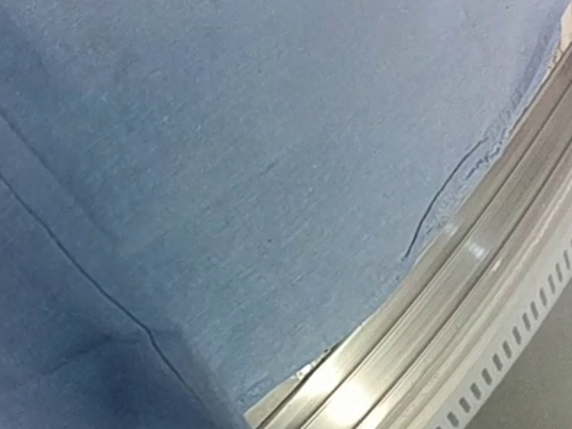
Q: Looking from the camera, how much further away is the spot at pixel <363, 389> than the spot at pixel <225, 80>? Answer in mm. Reply in plain English.
A: 62 millimeters behind.
Q: Work out how far the spot at pixel <5, 409> is from the spot at pixel <363, 389>. Answer in mm. Reply in plain English.
A: approx 150 millimeters
Q: distance camera the spot at pixel <203, 302>
Answer in mm. Reply in plain English.
A: Maybe 160 millimeters.
Q: In this picture, how far from the camera is the spot at pixel <186, 187>? Answer in mm. Reply in plain English.
A: Its depth is about 150 millimeters.
